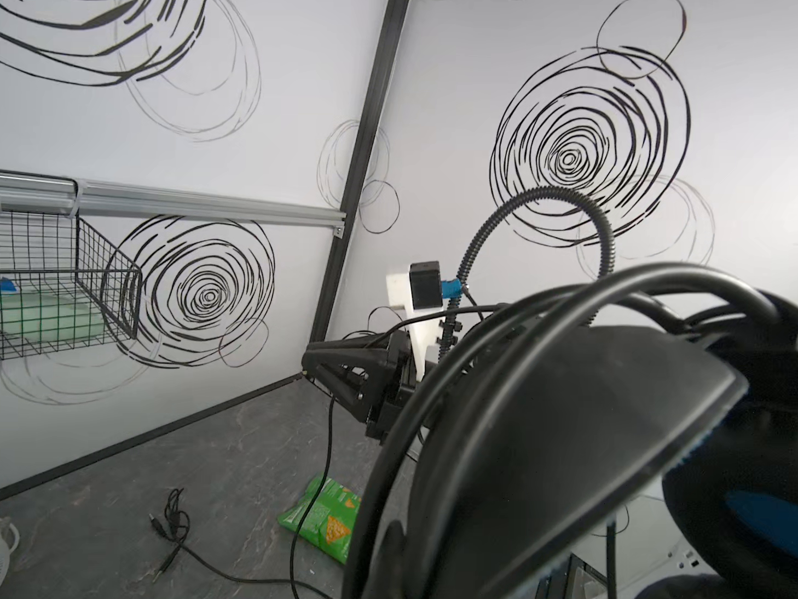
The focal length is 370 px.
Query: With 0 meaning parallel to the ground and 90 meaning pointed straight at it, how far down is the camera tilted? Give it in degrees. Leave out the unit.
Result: 18
